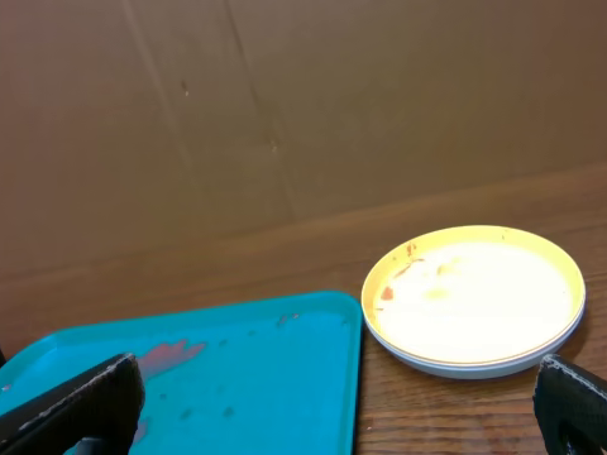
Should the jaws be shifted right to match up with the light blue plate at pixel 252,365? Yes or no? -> no
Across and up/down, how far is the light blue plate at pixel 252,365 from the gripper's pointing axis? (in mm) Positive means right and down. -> (-78, 198)
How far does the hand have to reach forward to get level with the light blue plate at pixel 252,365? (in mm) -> 213
